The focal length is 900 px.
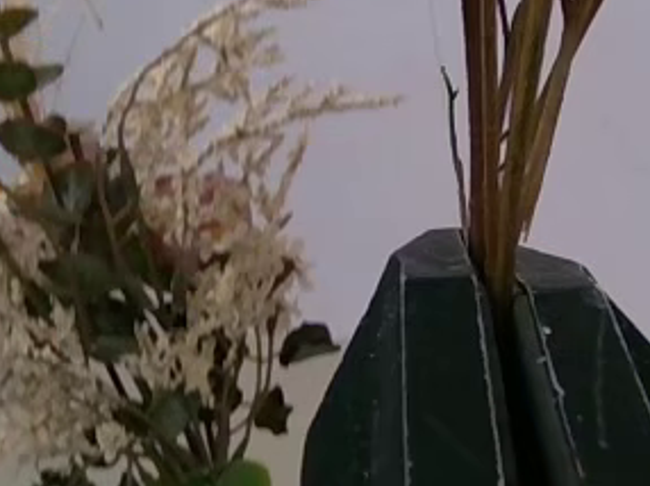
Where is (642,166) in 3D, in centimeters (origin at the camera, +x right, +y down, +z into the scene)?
(23.5, -5.6, 64.4)

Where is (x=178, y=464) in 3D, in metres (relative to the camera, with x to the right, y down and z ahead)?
(-0.043, 0.065, 0.276)

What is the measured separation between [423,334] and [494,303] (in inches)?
0.48

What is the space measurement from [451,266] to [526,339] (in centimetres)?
1.2

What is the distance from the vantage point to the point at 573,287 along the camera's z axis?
0.078 metres

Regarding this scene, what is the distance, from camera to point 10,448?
0.883 feet

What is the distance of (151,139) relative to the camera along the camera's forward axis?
0.815 ft

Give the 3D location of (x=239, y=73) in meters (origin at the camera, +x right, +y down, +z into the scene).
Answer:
(-0.023, -0.046, 0.245)

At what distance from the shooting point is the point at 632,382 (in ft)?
0.223

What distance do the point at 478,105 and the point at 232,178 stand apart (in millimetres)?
173

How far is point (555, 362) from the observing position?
0.069 meters

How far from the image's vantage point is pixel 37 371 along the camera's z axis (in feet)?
0.834

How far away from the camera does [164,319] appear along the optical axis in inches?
10.18

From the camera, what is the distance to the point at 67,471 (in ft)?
0.898

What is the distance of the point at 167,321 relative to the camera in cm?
25.9

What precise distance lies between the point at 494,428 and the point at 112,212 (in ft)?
0.657
